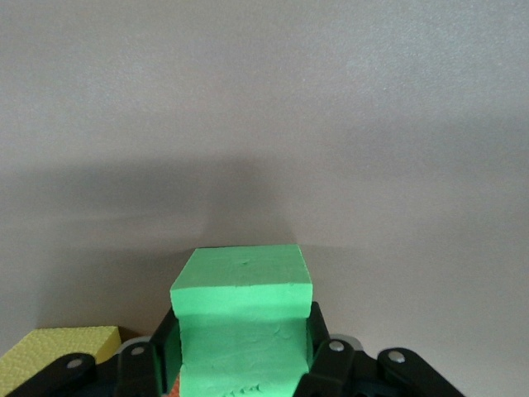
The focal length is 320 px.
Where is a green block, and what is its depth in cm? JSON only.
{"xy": [241, 299], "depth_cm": 13.3}
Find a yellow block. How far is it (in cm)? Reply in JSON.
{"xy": [45, 345], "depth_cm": 19.9}
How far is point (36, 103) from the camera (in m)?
0.176
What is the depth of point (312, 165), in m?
0.177
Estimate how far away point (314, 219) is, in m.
0.184
